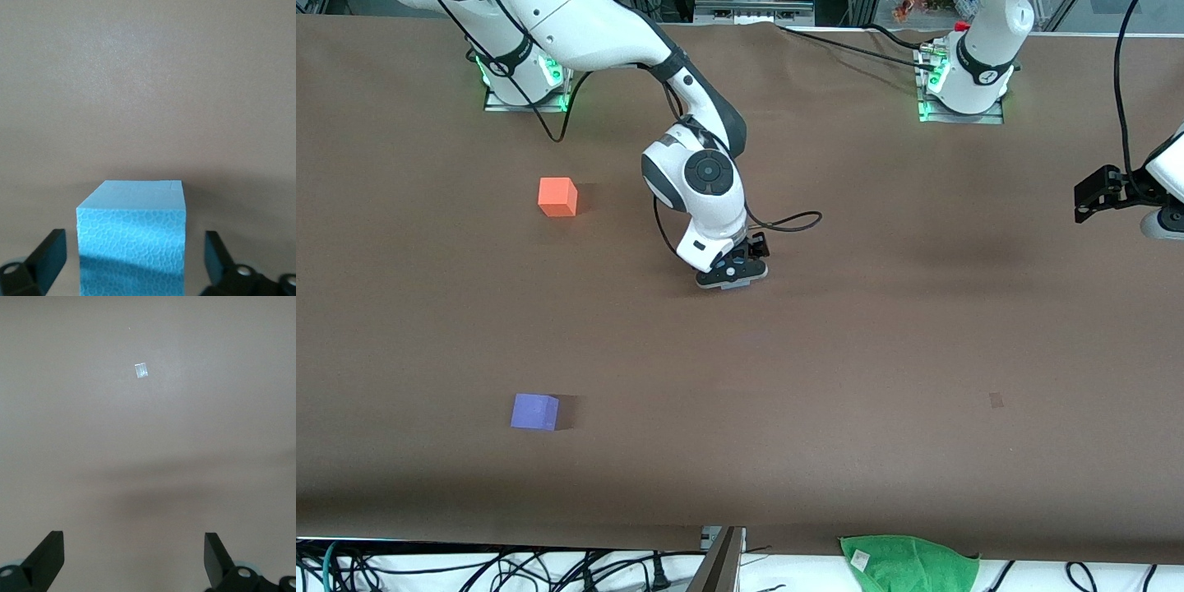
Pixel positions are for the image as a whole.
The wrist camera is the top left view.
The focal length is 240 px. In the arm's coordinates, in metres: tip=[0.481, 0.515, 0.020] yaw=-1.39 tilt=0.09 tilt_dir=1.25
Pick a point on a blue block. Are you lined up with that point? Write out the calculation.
Blue block: at (132, 229)
Where the gripper would land: (137, 236)
Gap right in the picture ≈ 0.003 m
Gap up in the picture ≈ 0.022 m
Picture right, in the arm's axes = (cos(yaw), sin(yaw)) = (cos(-1.39), sin(-1.39)) = (0.180, -0.984)
Picture up, in the arm's axes = (-sin(yaw), cos(yaw)) = (0.984, 0.180)
Move = gap right × picture right + gap up × picture up = 0.003 × (0.180, -0.984) + 0.022 × (0.984, 0.180) = (0.022, 0.001) m
Target = tip + move = (0.481, 0.515) + (0.022, 0.001) = (0.503, 0.516) m
Length of the move = √(0.022² + 0.001²) = 0.022 m
Lined up (within 0.02 m)? 0.022 ≥ 0.02, so no
